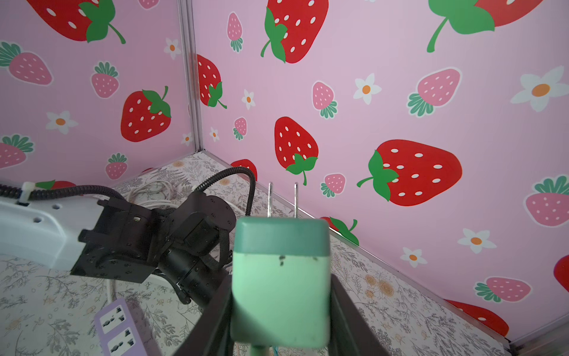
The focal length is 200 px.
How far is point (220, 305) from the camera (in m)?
0.075
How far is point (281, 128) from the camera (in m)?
0.666
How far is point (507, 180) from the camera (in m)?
0.394
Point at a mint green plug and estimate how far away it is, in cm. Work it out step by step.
Position in the image: (281, 250)
Endpoints: (232, 280), (329, 283)
Span in the image = sqrt((329 - 232)^2 + (283 - 280)^2) = 97 px
Real span ≈ 3.8 cm
Depth = focal length * real span / span in the image = 200 * 3.8 / 97 = 7.8 cm
